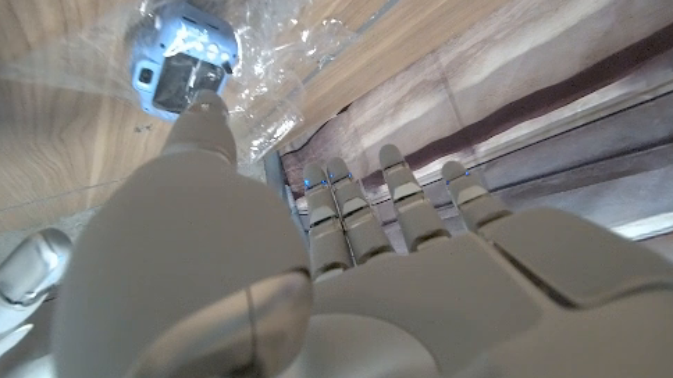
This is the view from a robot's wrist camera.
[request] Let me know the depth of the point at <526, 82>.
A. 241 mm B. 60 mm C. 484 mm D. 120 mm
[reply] C. 484 mm
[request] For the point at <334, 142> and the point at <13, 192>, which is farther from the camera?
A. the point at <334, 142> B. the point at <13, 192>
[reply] A. the point at <334, 142>
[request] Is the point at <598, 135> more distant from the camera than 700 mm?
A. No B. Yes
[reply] A. No
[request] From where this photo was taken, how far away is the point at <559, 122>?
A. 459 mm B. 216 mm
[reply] A. 459 mm
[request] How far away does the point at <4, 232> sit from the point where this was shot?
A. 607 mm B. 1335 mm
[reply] A. 607 mm
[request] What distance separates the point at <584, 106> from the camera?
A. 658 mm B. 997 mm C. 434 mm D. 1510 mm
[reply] C. 434 mm
